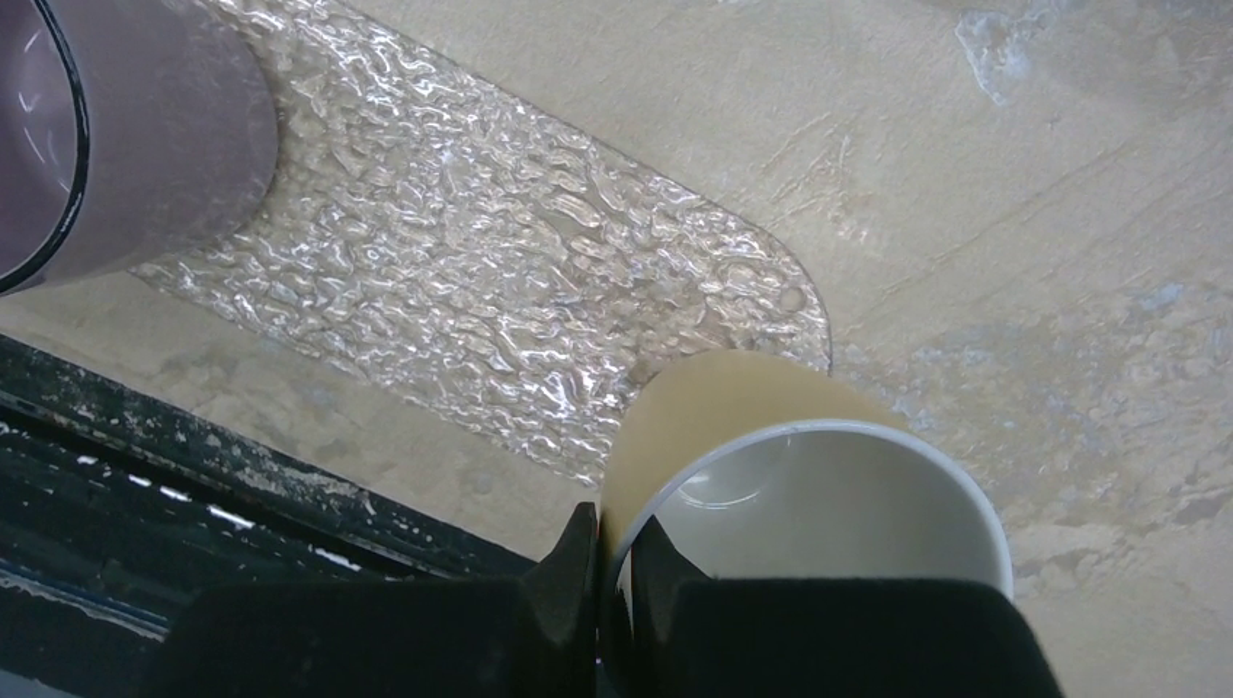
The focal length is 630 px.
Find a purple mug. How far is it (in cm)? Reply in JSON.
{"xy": [131, 131], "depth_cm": 13.6}
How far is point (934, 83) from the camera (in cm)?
21.0
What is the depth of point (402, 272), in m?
0.23
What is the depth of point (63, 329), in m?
0.23
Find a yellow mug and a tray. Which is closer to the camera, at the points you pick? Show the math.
Yellow mug: at (814, 509), depth ≈ 17.5 cm
Tray: at (480, 291), depth ≈ 22.9 cm
Compare the depths: 17.5 < 22.9
Answer: yellow mug
